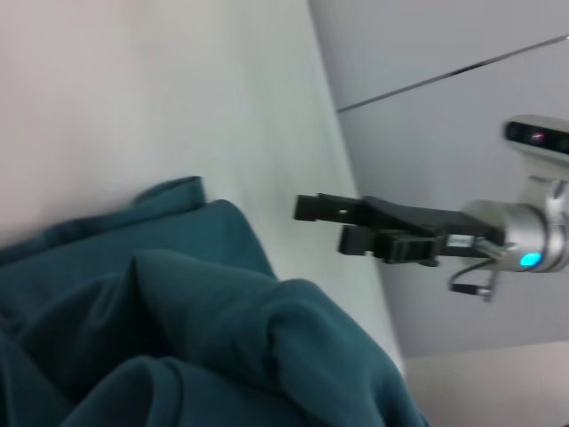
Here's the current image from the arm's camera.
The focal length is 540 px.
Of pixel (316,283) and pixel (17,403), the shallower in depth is pixel (17,403).
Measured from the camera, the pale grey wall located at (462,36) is 71 centimeters away.
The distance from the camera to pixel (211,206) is 39 centimeters.
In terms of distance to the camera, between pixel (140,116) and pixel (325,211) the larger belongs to pixel (325,211).
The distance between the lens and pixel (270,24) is 62 centimeters.
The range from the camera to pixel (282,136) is 57 centimeters.
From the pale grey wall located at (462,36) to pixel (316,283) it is 39 centimeters.
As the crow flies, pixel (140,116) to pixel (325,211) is 16 centimeters.
